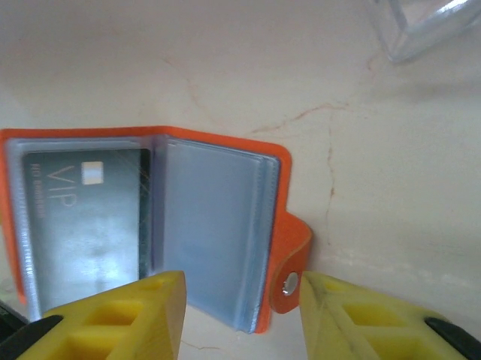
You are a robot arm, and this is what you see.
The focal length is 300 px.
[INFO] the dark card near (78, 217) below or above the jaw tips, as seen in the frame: Above.
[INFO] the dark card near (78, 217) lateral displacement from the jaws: Left: 3.0 inches.
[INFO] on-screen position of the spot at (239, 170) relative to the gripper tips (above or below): Above.
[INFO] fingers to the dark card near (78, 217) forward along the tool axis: 1.8 inches.
